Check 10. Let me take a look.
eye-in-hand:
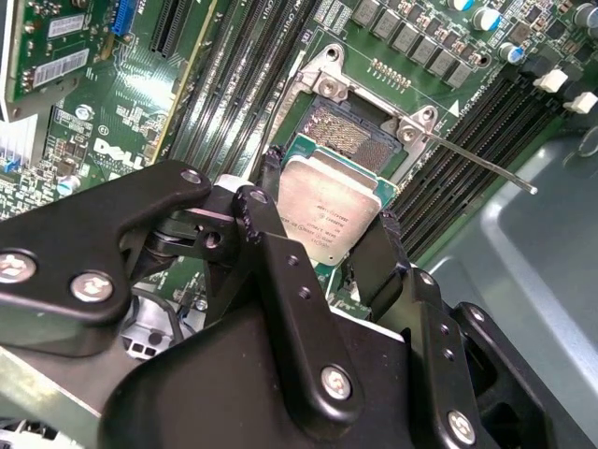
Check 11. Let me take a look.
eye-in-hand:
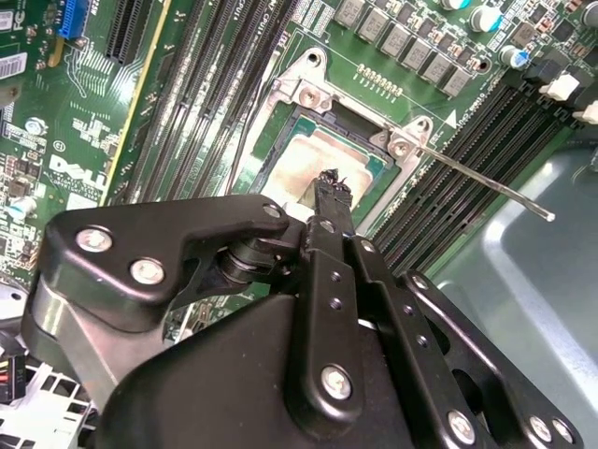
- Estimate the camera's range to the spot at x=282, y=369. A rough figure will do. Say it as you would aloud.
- Sixty-eight millimetres.
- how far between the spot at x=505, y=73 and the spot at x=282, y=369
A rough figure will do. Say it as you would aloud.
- One hundred fifty-one millimetres.
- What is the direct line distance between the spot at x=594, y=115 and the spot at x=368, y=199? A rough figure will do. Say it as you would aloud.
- Ninety-six millimetres.
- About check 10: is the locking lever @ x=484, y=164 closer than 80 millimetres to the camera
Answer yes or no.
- No.
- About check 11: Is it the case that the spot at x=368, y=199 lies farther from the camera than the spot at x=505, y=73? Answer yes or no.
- Yes.
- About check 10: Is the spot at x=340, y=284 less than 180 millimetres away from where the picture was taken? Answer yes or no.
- No.
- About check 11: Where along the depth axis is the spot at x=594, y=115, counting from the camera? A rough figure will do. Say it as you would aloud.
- One hundred forty-four millimetres.
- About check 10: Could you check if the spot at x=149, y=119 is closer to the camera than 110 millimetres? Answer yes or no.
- No.
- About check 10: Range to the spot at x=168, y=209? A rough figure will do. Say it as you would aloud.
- Ninety-three millimetres.
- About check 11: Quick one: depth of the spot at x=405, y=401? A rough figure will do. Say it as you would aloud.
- Seventy-five millimetres.
